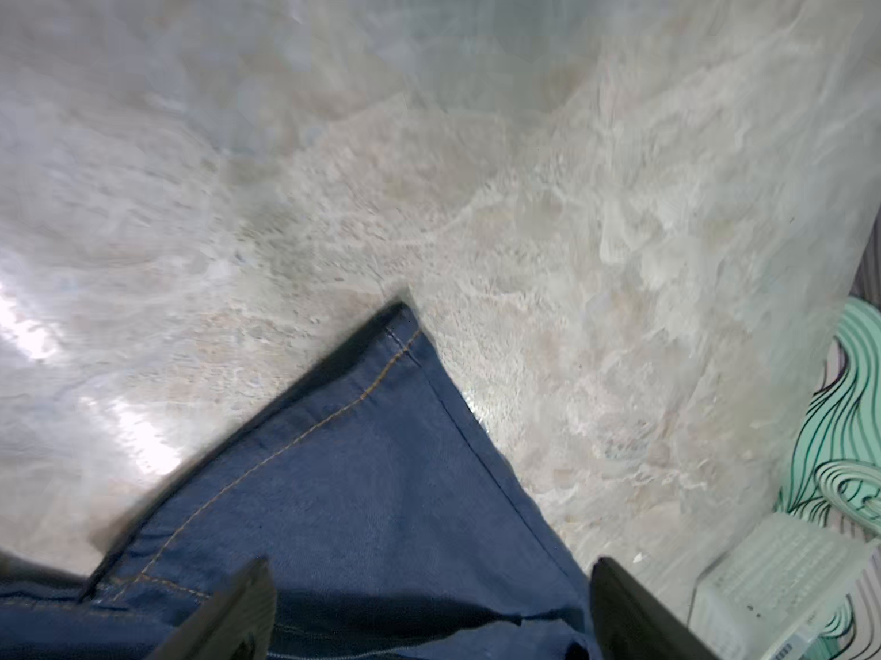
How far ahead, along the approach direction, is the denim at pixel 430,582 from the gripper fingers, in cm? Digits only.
10.3
